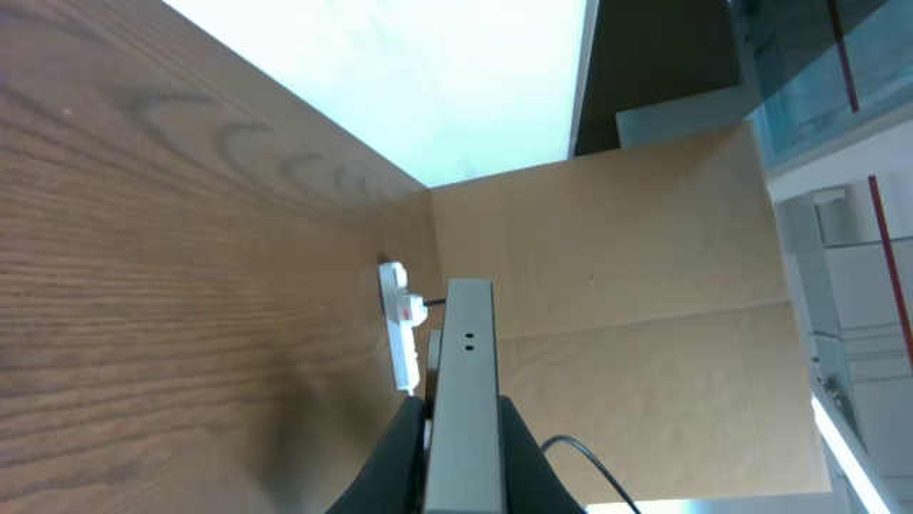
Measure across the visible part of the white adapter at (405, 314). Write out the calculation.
Physical size: about 20.7 cm
Edges: (397, 261), (417, 384)
Size in pixels = sqrt((417 - 397)^2 + (384 - 261)^2) = 125 px
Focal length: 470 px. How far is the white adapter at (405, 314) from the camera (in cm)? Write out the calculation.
Distance = focal length * physical size / size in pixels = 470 * 20.7 / 125 = 77.8 cm
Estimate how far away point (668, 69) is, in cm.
217.2
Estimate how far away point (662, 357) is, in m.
1.050
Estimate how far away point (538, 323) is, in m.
1.119
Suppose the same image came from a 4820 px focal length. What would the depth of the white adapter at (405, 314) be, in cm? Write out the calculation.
Distance = focal length * physical size / size in pixels = 4820 * 20.7 / 125 = 798.2 cm
